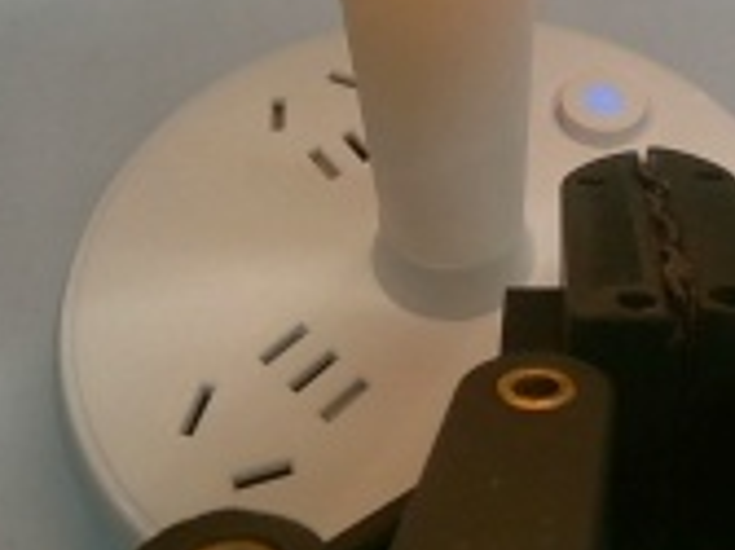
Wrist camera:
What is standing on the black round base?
A pale column, but the base is white
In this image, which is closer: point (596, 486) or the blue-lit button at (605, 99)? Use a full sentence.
Between point (596, 486) and the blue-lit button at (605, 99), the one that comes first in depth is point (596, 486).
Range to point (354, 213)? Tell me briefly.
The camera is separated from point (354, 213) by 15.8 centimetres.
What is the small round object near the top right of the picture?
A button lit up blue
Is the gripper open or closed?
Closed, or very nearly
